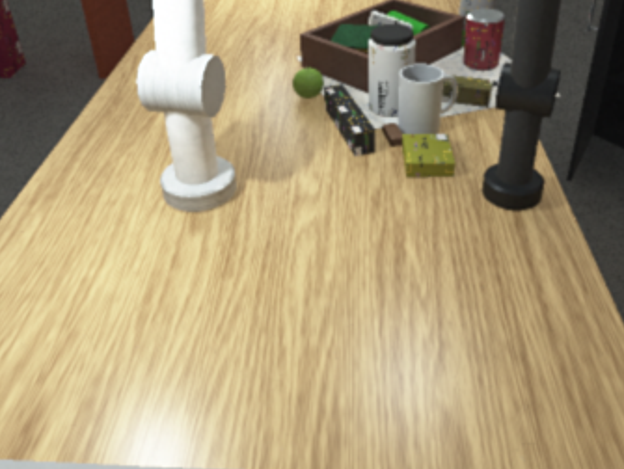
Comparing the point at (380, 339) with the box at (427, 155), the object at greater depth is the box at (427, 155).
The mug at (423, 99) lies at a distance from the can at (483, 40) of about 30 cm.
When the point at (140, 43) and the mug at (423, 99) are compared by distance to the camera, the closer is the mug at (423, 99).
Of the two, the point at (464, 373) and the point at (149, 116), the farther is the point at (149, 116).
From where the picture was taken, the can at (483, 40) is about 126 cm away.
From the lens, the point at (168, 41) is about 83 cm away.
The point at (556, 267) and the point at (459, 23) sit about 70 cm from each other.
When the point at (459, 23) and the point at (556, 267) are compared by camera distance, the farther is the point at (459, 23).
